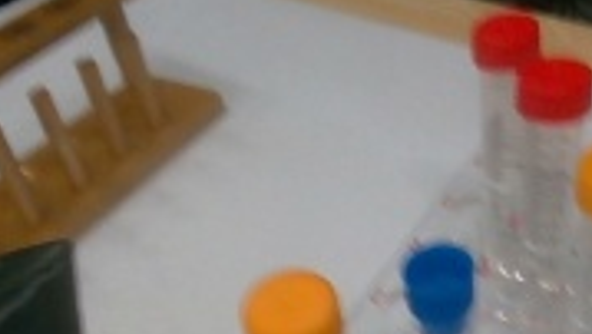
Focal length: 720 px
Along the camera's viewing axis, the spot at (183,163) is 41.1 cm out.
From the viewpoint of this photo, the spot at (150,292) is 33.2 cm away.
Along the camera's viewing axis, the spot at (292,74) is 47.2 cm out.
